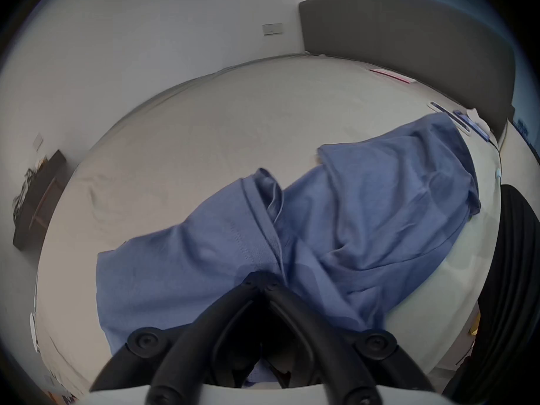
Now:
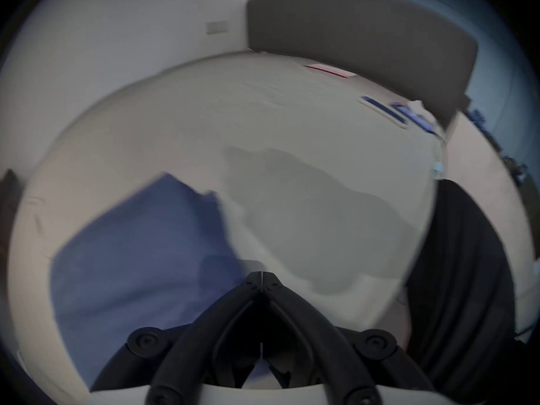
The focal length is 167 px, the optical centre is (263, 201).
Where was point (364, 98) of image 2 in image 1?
[433, 104]
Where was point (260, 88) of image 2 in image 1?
[341, 87]
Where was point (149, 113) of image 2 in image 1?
[231, 101]
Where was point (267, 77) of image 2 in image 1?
[342, 78]
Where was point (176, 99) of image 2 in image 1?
[257, 91]
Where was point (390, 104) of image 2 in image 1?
[453, 111]
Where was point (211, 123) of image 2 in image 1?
[310, 112]
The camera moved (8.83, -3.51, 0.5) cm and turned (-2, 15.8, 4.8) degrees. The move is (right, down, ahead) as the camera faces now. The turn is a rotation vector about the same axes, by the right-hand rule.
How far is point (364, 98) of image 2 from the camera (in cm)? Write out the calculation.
In image 1: (433, 104)
Lens distortion: too large to triangulate
Depth by eye ≈ 37.5 cm
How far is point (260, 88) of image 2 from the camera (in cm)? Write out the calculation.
In image 1: (341, 87)
Lens distortion: too large to triangulate
Depth by eye ≈ 37.3 cm
